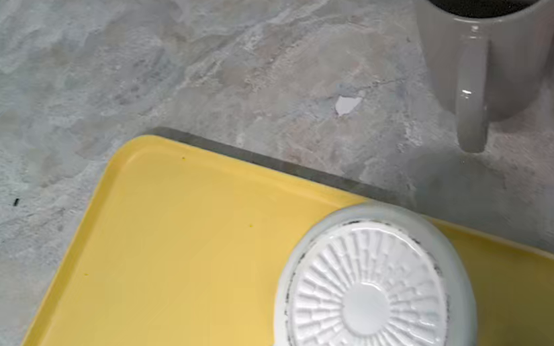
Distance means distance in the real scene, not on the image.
<question>How far is the spot at [199, 240] away from the spot at [321, 175]? A rough figure will do. Say it as you would aloud.</question>
<answer>Ten centimetres</answer>
<question>For this image, determine the depth of the spot at [255, 227]. A rough figure will do. Say it as you would aloud.</question>
<answer>Thirty-three centimetres</answer>
<question>Which has the lower depth value, the spot at [390, 217] or the spot at [404, 22]?</question>
<answer>The spot at [390, 217]</answer>
<question>Would the spot at [321, 175] be more than 20 centimetres from the camera in this shot?</question>
<answer>Yes</answer>
<question>From where this photo was taken, how far away is the spot at [239, 282]? A rough figure will do. Say it as you would aloud.</question>
<answer>Thirty-three centimetres</answer>
<question>For the spot at [221, 31] and the spot at [199, 240], whose distance to the camera is larger?</question>
<answer>The spot at [221, 31]</answer>
